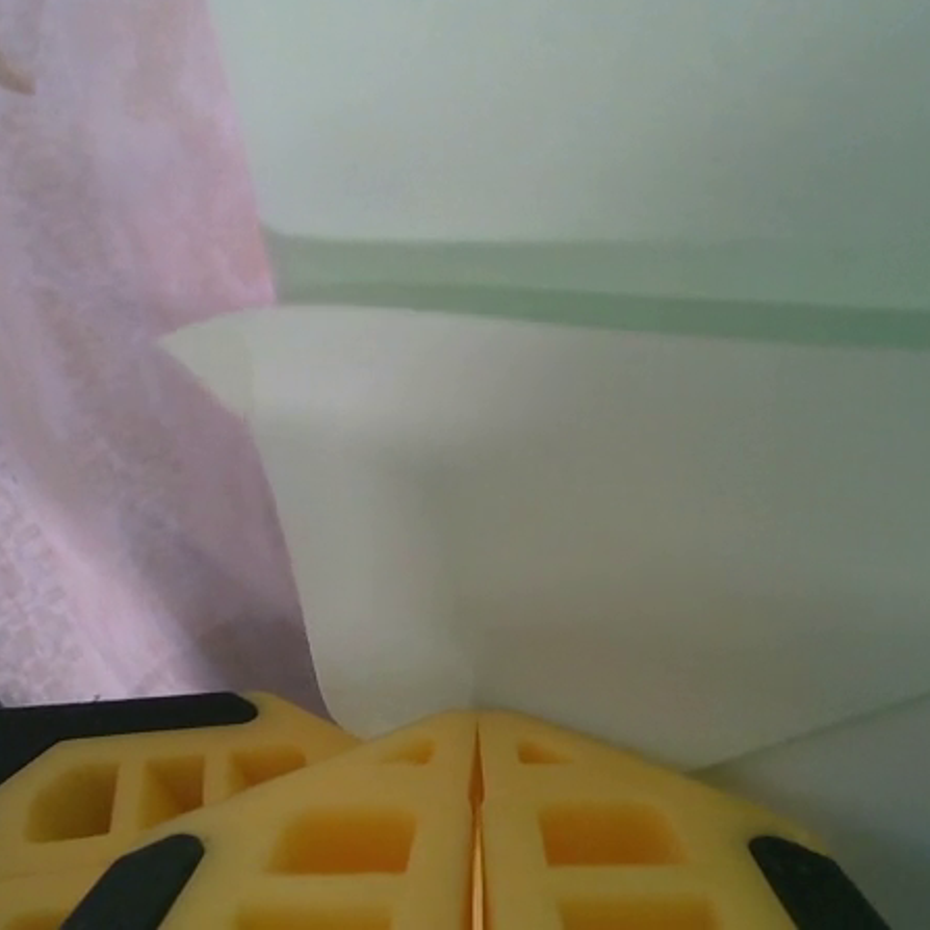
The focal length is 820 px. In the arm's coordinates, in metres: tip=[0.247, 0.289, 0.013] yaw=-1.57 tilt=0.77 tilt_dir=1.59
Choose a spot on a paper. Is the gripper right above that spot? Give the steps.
Paper: at (685, 517)
Going straight down, the gripper lands at: (498, 735)
Gap right in the picture ≈ 0.020 m
Gap up in the picture ≈ 0.039 m
Picture right, in the arm's axes = (cos(yaw), sin(yaw)) = (cos(-1.57), sin(-1.57)) = (0.001, -1.000)
Picture up, in the arm's axes = (-sin(yaw), cos(yaw)) = (1.000, 0.001)
Move = gap right · picture right + gap up · picture up = 0.020 · (0.001, -1.000) + 0.039 · (1.000, 0.001) = (0.039, -0.020) m
Target = tip + move = (0.247, 0.289) + (0.039, -0.020) = (0.286, 0.269) m
Distance to move = √(0.039² + (-0.020)²) = 0.044 m
Lined up (within 0.02 m)? 0.044 ≥ 0.02, so no
